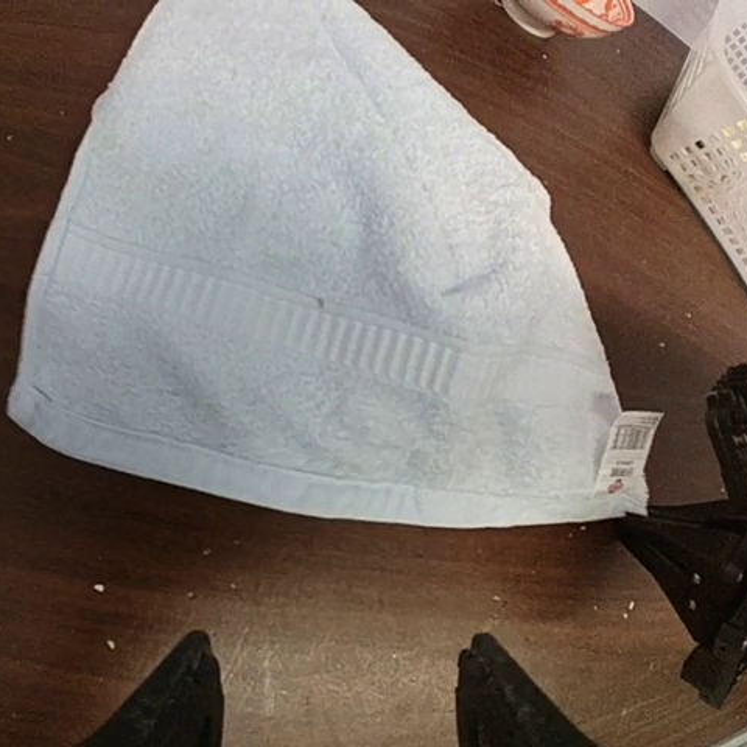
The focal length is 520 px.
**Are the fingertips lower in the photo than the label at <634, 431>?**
yes

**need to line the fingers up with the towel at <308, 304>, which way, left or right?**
left

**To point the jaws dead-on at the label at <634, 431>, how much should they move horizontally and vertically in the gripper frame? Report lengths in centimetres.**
right 14.6 cm, down 2.8 cm

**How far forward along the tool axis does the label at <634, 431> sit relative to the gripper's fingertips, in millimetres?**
roughly 140 mm

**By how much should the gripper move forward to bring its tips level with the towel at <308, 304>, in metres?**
roughly 0.129 m

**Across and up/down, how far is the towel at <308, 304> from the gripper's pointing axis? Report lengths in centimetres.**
left 1.2 cm, up 3.5 cm

